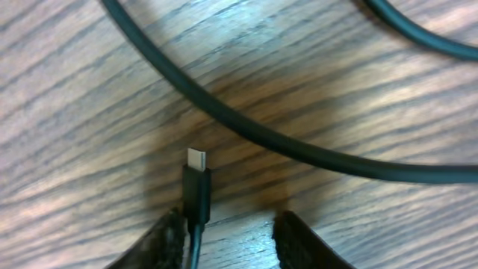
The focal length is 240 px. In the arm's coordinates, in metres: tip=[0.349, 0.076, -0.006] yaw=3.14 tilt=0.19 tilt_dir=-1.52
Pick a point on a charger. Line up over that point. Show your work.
Charger: pixel (197, 183)
Spot straight below the gripper: (236, 218)
Offset right in the image: about -0.014 m
Offset up in the image: about 0.018 m
Image right, in the arm's axes = (cos(yaw), sin(yaw)) = (cos(3.14), sin(3.14)) = (-1.000, 0.002)
Image up, in the arm's axes = (-sin(yaw), cos(yaw)) = (-0.002, -1.000)
Move = offset right * image right + offset up * image up = -0.014 * (-1.000, 0.002) + 0.018 * (-0.002, -1.000) = (0.014, -0.018) m
New position = tip + move = (0.349, 0.076) + (0.014, -0.018) = (0.363, 0.058) m
Distance to move = sqrt(0.014^2 + (-0.018)^2) = 0.023 m
Lined up already (within 0.02 m)? 0.023 >= 0.02, so no
